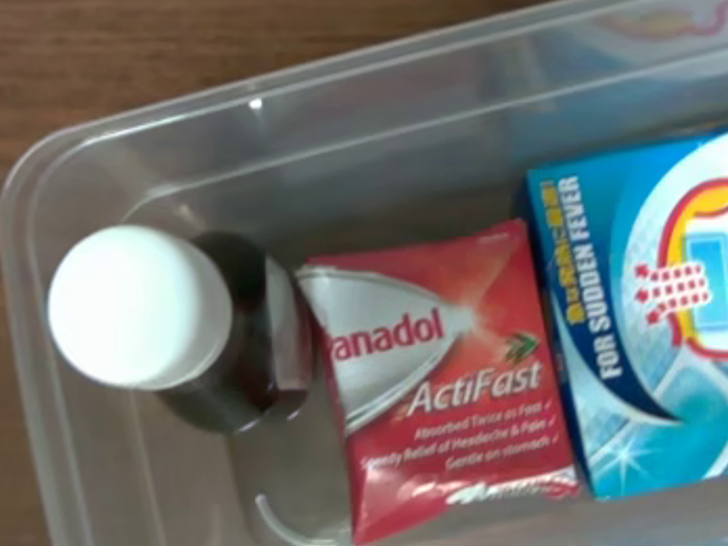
The white cap @ (137, 300) is roughly 3.2 centimetres across.
Looking through the camera, the white cap @ (137, 300) is about 12.1 centimetres away.
